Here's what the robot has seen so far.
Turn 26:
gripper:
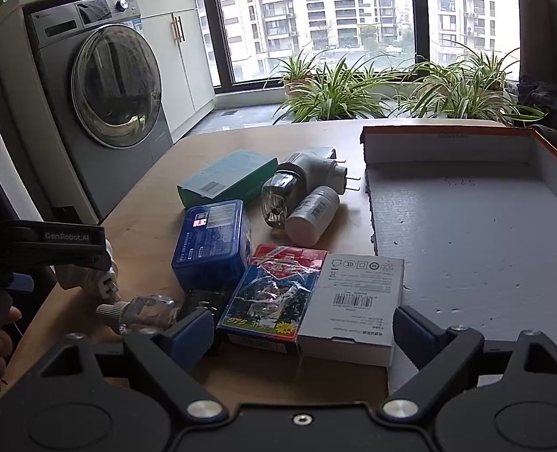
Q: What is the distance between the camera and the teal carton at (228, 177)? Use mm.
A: Roughly 364 mm
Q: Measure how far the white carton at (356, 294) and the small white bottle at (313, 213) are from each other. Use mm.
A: Roughly 95 mm
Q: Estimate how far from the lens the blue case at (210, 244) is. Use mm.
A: Roughly 269 mm
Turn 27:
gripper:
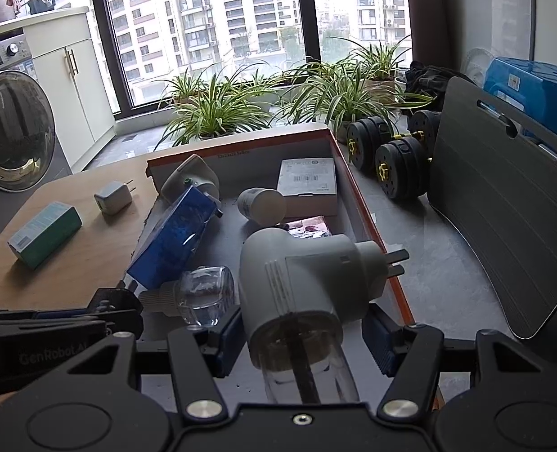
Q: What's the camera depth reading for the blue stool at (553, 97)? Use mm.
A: Roughly 444 mm
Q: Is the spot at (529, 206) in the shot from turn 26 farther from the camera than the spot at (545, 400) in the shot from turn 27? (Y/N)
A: Y
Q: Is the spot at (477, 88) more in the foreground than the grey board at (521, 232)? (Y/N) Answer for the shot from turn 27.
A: N
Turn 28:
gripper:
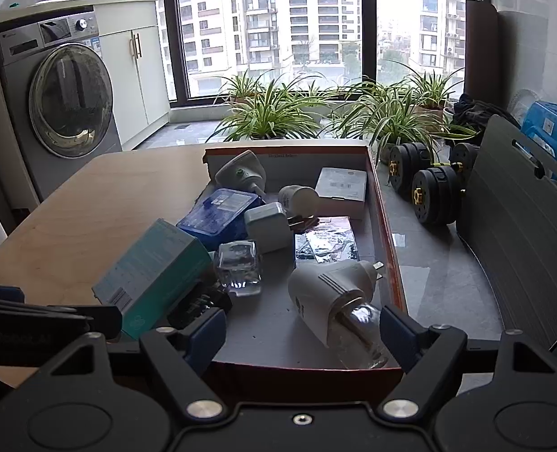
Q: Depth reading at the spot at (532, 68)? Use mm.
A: Roughly 1048 mm
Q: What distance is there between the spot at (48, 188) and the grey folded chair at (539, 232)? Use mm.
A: Roughly 1701 mm
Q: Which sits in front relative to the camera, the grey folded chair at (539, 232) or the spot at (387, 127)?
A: The grey folded chair at (539, 232)
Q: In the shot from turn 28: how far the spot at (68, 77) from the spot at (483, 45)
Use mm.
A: Roughly 2028 mm
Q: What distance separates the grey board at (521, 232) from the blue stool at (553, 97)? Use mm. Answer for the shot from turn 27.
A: Roughly 279 mm
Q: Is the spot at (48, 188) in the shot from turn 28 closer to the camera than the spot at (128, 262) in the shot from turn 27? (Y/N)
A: N
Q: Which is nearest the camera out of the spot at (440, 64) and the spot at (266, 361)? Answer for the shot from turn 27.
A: The spot at (266, 361)
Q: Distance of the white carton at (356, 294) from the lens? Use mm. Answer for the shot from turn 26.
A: Roughly 209 mm
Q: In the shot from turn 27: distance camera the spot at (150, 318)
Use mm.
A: Roughly 255 mm
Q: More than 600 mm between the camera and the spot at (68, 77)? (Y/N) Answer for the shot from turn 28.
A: Y
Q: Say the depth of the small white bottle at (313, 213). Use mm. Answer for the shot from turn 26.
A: Roughly 284 mm
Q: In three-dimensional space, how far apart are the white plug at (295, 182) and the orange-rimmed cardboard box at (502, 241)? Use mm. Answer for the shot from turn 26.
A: Roughly 198 mm
